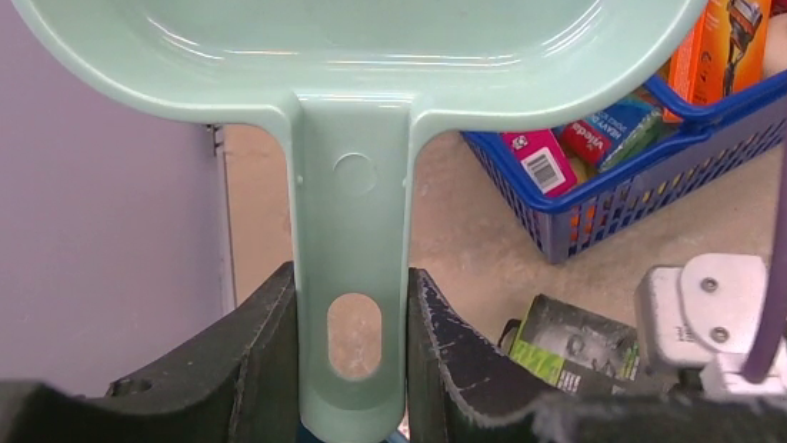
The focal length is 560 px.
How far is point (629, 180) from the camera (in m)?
0.436
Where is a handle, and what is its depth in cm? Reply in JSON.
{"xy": [350, 162], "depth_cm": 12.0}
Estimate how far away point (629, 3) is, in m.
0.121
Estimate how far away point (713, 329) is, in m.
0.205
